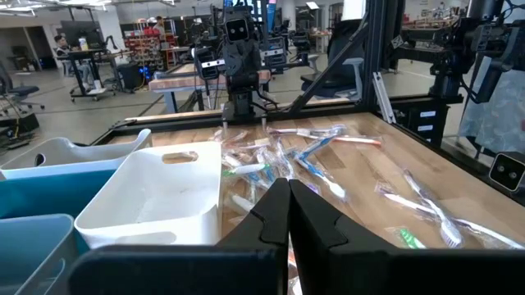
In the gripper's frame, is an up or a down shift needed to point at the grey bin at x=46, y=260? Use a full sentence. In the gripper frame, pointing straight at the grey bin at x=46, y=260 requires the gripper to move down.
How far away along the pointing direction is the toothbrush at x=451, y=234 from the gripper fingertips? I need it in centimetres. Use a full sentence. Along the tool axis, the toothbrush at x=451, y=234 sits beyond the tool tip by 14.4 centimetres.
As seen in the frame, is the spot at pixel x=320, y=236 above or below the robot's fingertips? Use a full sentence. The spot at pixel x=320, y=236 appears below the robot's fingertips in the frame.
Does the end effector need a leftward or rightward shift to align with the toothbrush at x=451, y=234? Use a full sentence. In this image, the toothbrush at x=451, y=234 sits on the gripper's right.
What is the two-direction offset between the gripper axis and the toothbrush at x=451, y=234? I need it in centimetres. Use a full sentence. To center the toothbrush at x=451, y=234 on the tool axis, the gripper moves 19.5 centimetres right and 13.1 centimetres down.
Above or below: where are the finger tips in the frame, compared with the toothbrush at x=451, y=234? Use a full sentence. The finger tips appear above the toothbrush at x=451, y=234 in the frame.
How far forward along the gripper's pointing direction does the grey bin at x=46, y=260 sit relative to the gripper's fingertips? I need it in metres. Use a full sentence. Counting only the direction the gripper points, the grey bin at x=46, y=260 is ahead of the jaw tips by 0.076 metres.
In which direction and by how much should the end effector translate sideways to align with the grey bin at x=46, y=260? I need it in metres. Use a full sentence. Compared with the fingertips, the grey bin at x=46, y=260 sits off to the side by 0.191 metres left.
